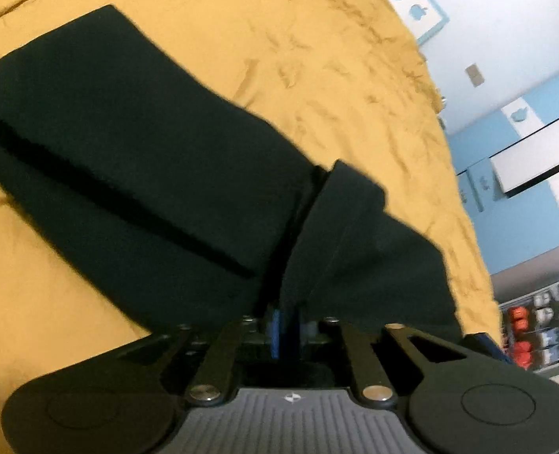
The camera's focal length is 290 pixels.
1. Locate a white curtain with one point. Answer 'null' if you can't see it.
null
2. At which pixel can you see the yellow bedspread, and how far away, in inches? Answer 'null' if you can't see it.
290,53, 15 inches
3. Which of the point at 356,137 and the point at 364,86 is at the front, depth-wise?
point at 356,137
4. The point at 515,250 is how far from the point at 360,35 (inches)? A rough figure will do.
48
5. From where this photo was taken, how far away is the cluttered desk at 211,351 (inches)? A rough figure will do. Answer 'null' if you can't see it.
null
